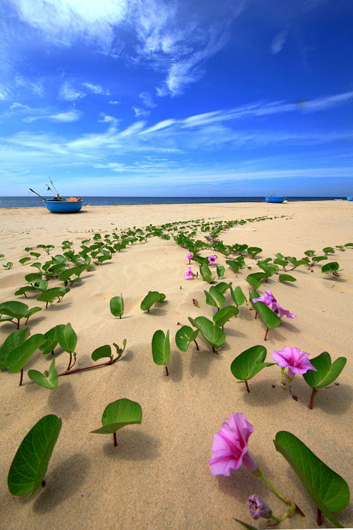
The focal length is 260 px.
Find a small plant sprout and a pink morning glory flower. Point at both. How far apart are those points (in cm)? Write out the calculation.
Small plant sprout: at (33, 457), depth ≈ 18.6 cm
Pink morning glory flower: at (232, 446), depth ≈ 19.1 cm
Difference across the image ≈ 14.2 cm
Depth difference = 19.1 - 18.6 = 0.5 cm
Distance = √(difference across the image² + depth difference²) = √(14.2² + 0.5²) = 14.2 cm
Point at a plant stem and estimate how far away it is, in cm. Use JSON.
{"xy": [280, 495], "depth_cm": 17.8}
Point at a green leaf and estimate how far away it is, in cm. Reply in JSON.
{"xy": [314, 476], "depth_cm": 17.3}
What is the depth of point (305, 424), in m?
0.226
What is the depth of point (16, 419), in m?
0.238
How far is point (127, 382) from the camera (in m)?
0.280
